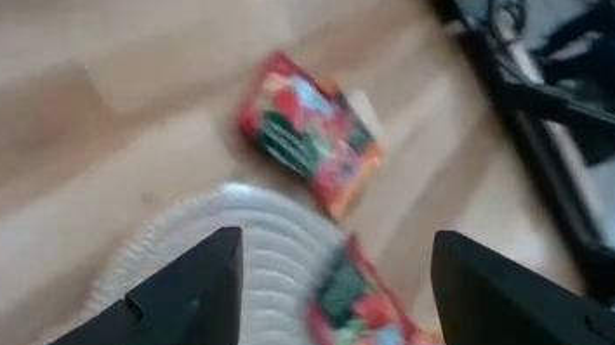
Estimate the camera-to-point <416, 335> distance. Around 35.0cm.
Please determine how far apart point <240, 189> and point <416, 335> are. Looks like 15.3cm.
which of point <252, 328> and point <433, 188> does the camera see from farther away Point <433, 188>.
